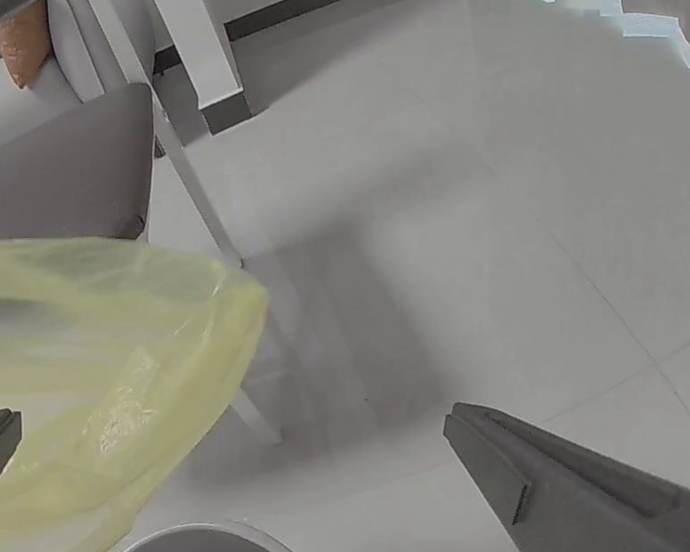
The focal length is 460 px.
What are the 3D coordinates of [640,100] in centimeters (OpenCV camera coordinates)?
(68.1, -35.4, 93.6)

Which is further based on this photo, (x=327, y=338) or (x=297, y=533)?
(x=327, y=338)

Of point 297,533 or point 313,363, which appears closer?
point 297,533

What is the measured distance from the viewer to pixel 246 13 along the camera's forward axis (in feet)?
5.525

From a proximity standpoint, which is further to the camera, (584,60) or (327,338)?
(584,60)

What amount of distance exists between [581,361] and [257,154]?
0.864 m

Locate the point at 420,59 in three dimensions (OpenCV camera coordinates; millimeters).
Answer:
(243, -618, 1276)

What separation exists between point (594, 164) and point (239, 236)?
72.4 cm

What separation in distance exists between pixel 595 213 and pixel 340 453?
22.58 inches

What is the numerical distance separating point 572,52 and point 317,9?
3.621 ft

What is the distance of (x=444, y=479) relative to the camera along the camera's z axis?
58.1cm

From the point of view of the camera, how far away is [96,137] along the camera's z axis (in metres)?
0.448

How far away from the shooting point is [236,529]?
1.176ft

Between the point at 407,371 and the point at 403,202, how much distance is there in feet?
1.175

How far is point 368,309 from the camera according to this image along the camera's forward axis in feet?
2.537

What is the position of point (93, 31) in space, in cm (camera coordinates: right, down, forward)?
(-61.4, -60.4, 92.7)

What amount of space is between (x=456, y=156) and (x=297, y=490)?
0.704 m

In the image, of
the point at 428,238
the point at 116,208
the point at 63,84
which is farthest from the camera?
the point at 63,84

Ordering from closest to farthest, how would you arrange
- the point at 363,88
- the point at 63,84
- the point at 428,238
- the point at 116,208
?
the point at 116,208 → the point at 428,238 → the point at 63,84 → the point at 363,88

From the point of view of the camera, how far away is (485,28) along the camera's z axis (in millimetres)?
1312

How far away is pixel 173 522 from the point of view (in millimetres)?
595

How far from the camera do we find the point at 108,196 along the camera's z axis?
35.7cm

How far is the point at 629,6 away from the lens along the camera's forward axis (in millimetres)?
1109
